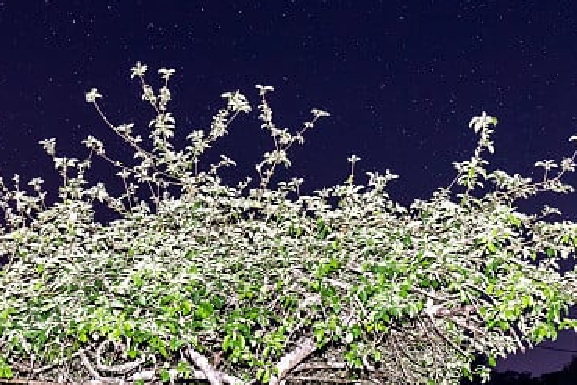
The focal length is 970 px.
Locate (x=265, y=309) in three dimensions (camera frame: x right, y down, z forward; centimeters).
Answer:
(-35, 173, 1434)

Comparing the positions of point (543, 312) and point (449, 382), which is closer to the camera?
point (543, 312)

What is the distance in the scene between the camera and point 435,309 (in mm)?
16077

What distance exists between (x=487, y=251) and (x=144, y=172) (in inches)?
233

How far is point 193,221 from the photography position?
15460 millimetres

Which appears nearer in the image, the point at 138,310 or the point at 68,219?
the point at 138,310

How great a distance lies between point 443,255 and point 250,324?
3.38 m

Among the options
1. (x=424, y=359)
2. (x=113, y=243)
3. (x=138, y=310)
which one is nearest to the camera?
(x=138, y=310)

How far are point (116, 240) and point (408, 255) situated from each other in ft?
16.5

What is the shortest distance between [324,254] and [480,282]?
7.75ft

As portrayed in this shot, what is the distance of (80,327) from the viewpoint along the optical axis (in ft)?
42.3

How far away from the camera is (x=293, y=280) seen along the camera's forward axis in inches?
565

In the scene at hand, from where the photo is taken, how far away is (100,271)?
1371 centimetres

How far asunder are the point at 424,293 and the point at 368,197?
7.27ft

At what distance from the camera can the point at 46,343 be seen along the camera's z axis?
15.5m

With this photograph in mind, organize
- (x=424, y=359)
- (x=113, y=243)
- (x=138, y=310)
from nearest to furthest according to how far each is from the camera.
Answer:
(x=138, y=310)
(x=113, y=243)
(x=424, y=359)

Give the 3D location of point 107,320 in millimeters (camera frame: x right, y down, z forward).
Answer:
(-2406, 1695, 12753)

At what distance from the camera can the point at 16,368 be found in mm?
17665

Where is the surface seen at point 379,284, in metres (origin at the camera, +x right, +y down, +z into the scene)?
(1.21, 1.23, 13.02)

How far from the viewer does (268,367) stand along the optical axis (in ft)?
49.1

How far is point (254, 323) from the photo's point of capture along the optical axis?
1582 centimetres

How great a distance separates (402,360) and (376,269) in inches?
222

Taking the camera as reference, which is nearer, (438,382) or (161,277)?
(161,277)
